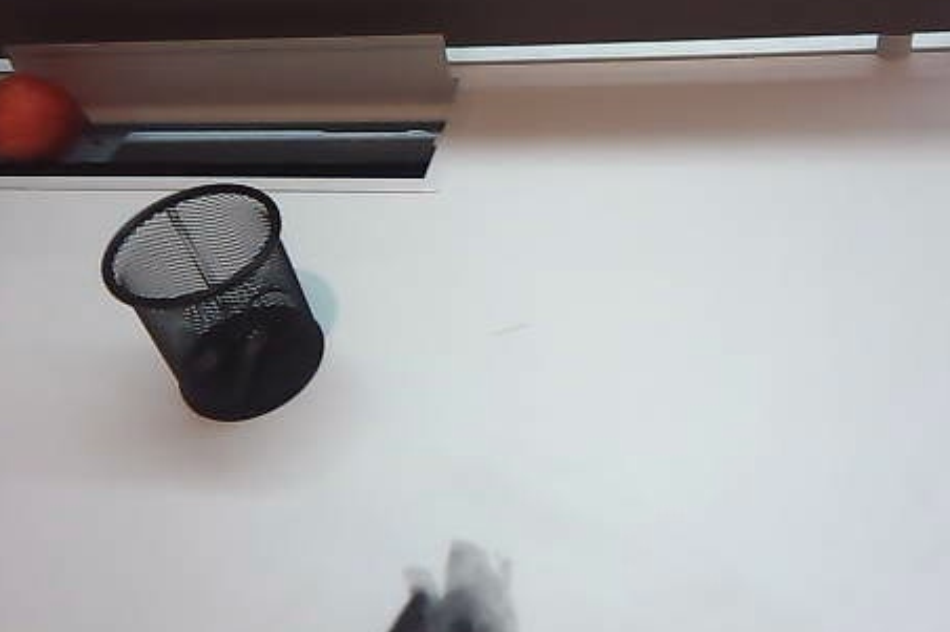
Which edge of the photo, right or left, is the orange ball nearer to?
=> left
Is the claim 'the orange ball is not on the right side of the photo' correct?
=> yes
